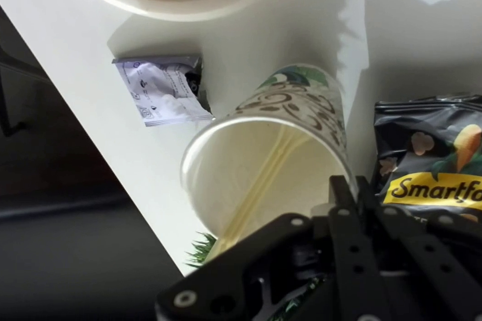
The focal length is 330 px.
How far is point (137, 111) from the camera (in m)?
0.29
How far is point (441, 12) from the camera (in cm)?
21.3
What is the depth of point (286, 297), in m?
0.12
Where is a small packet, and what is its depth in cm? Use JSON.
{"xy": [164, 91], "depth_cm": 26.3}
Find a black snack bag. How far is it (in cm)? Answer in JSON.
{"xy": [445, 175], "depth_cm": 24.4}
